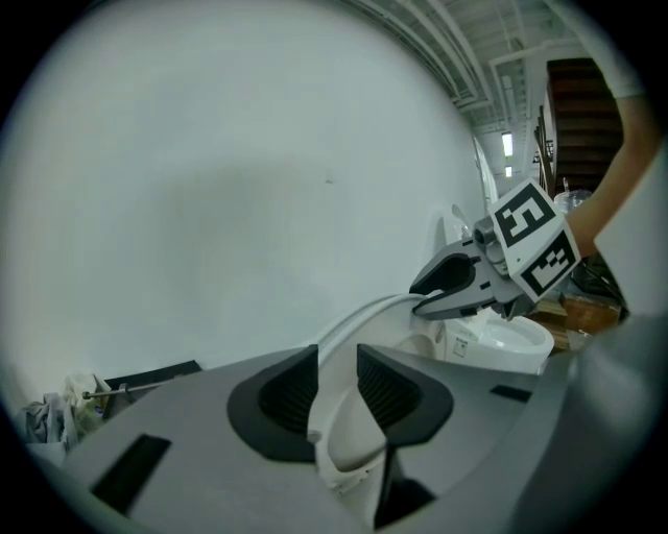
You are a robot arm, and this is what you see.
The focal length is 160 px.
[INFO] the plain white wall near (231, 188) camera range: 270 millimetres.
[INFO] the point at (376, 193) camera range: 473 millimetres.
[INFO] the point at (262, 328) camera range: 329 millimetres.
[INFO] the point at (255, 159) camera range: 285 millimetres.
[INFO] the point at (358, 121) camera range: 412 millimetres.
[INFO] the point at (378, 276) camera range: 508 millimetres.
